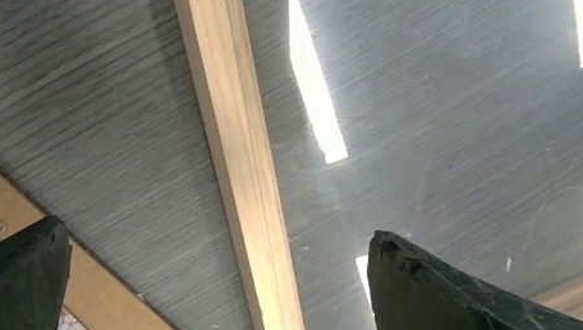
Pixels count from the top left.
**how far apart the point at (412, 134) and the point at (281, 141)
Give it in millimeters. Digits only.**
58

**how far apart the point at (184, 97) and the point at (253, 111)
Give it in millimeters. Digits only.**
24

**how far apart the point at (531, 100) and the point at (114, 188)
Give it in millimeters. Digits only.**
181

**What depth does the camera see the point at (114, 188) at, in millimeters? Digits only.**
187

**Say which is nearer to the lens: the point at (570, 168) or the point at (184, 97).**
point at (184, 97)

